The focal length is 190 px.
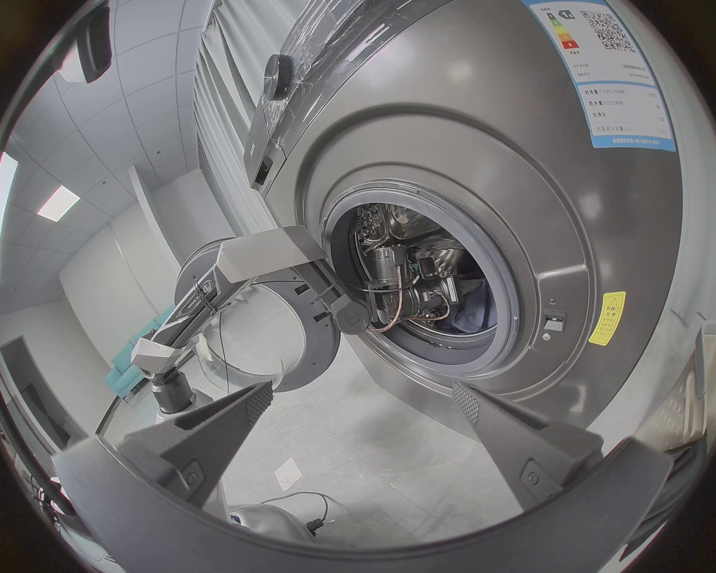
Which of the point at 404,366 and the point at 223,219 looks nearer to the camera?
the point at 404,366

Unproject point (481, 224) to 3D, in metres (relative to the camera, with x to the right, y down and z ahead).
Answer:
(0.101, -0.051, 0.139)

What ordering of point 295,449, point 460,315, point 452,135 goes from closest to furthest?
point 452,135, point 460,315, point 295,449

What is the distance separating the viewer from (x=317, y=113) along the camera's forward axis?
160mm

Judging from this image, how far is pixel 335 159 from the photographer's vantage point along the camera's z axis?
0.203 metres

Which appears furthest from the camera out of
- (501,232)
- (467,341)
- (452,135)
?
(467,341)

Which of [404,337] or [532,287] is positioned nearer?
[532,287]

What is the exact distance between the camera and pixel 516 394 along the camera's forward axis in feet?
0.663

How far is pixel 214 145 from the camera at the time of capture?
1.428 m

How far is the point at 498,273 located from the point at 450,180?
88mm

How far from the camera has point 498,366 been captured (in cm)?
20.9

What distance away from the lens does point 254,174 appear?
0.333 meters

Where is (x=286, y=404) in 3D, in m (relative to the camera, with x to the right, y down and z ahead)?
(-0.337, 0.546, 0.782)

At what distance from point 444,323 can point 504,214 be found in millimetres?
323

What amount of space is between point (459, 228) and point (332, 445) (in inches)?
28.40

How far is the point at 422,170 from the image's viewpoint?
0.485ft

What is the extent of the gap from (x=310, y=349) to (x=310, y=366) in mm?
64

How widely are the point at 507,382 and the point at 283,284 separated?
429 millimetres

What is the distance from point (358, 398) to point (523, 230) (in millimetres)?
745

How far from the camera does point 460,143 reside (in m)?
0.110

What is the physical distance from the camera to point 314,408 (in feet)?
2.324

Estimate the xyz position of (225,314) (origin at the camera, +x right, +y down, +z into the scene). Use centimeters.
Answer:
(-32.2, 6.7, 41.1)
